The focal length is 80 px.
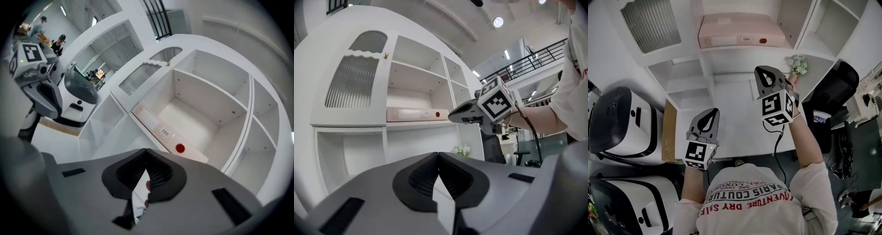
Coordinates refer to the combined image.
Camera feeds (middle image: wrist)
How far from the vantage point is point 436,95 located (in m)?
0.627

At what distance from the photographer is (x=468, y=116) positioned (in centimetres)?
21.7

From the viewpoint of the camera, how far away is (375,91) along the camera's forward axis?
0.222 meters

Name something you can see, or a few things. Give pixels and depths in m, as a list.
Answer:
- flat box [412, 115]: 0.305 m

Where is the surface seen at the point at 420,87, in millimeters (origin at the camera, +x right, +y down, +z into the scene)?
(-153, -228, 558)

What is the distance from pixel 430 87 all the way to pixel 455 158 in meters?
0.583

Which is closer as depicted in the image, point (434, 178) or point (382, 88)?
point (434, 178)

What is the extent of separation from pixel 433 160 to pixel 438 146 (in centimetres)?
56.2

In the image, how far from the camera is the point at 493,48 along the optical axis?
3.197 metres

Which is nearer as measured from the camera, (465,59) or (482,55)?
(482,55)

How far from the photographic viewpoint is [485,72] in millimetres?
4556

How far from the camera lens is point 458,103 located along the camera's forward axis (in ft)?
2.574

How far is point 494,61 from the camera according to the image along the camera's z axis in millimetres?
3902

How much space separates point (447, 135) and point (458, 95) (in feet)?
1.354

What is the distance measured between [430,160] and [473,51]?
19.370ft

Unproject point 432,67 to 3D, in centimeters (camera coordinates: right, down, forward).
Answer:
(-8.4, -47.2, 66.8)

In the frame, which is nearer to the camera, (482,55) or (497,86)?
(497,86)

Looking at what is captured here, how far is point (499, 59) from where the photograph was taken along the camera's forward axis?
372.3cm
